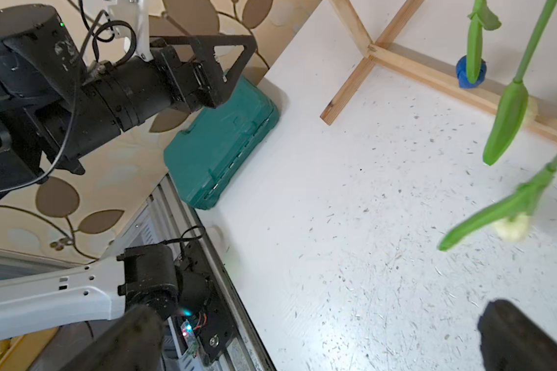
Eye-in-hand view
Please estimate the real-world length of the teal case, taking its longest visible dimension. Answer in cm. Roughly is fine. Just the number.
25
